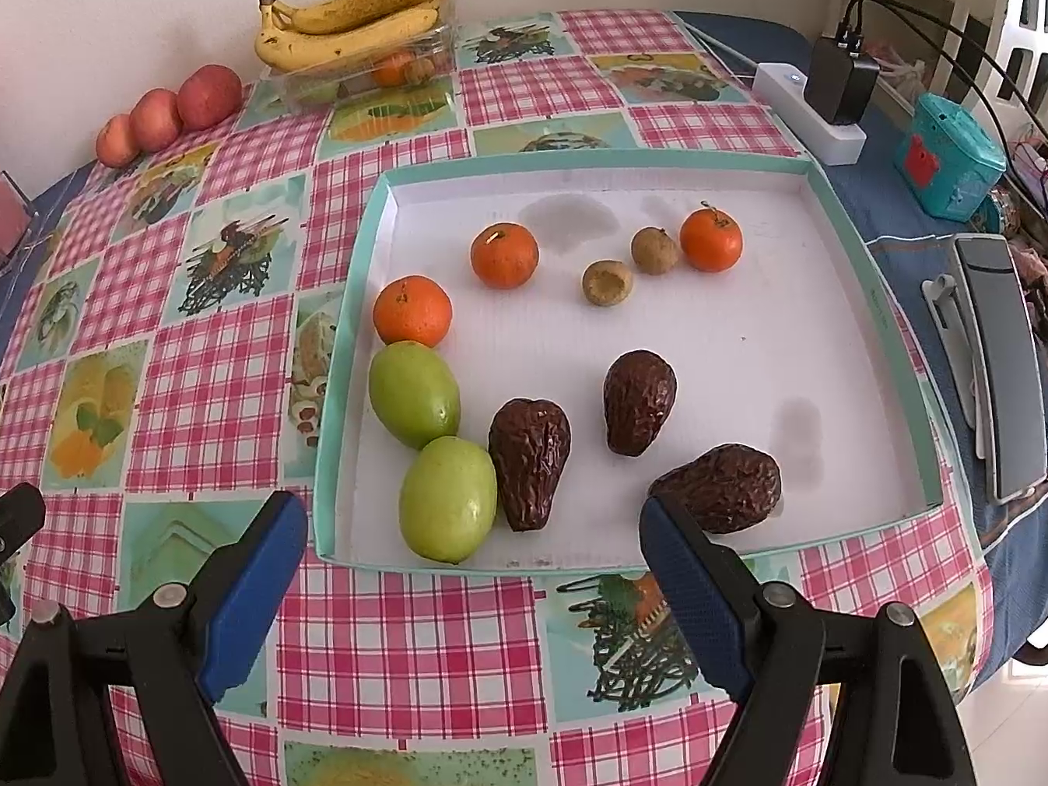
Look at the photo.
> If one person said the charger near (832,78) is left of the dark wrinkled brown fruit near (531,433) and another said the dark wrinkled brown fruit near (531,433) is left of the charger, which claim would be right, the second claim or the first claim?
The second claim
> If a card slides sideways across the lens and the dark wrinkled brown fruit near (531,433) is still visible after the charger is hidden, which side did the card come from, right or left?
Right
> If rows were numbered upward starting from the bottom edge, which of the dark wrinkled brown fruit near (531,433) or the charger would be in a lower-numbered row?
The dark wrinkled brown fruit
